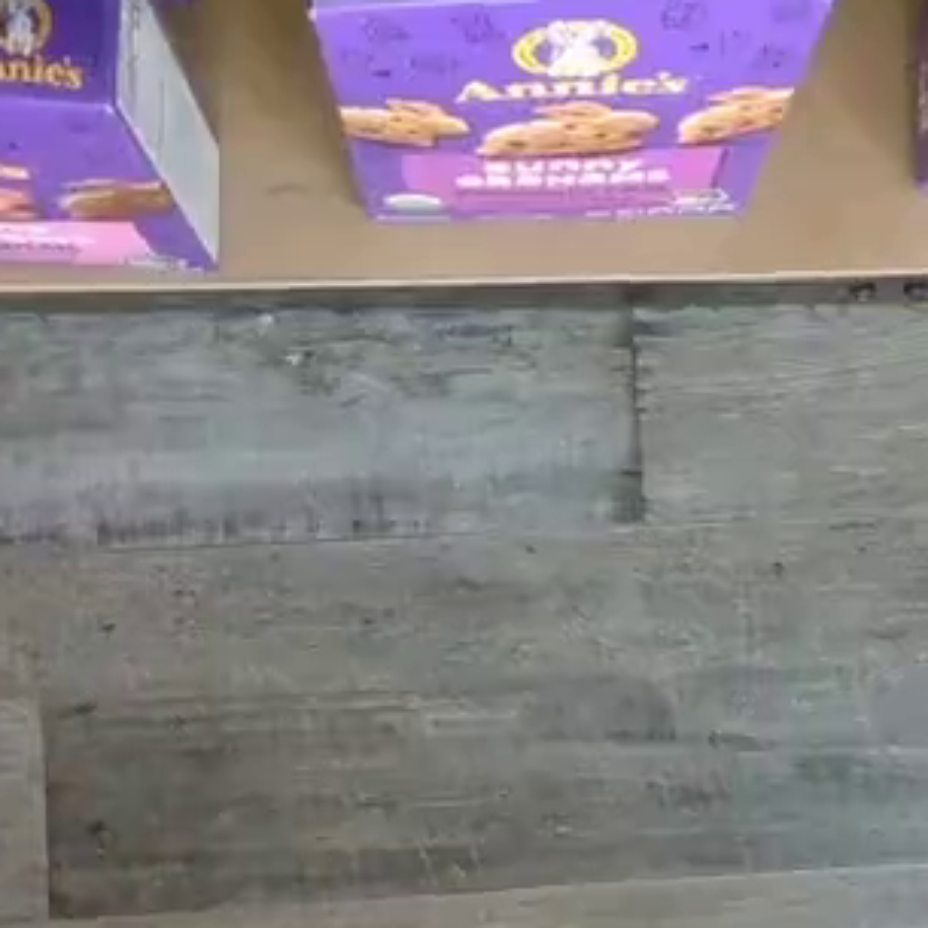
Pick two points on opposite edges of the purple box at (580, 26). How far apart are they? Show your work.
Actual span ≈ 13.6 cm
Edges: (320, 31), (822, 22)
Apparent span = √((822 - 320)² + (31 - 22)²) = 502 px
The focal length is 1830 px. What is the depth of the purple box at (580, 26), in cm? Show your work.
Depth = focal length × actual span / apparent span = 1830 × 13.6 / 502 = 49.6 cm
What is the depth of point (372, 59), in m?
0.506
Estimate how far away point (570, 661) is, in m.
0.731
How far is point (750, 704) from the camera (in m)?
0.733
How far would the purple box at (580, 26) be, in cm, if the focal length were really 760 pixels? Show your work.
Depth = focal length × actual span / apparent span = 760 × 13.6 / 502 = 20.6 cm
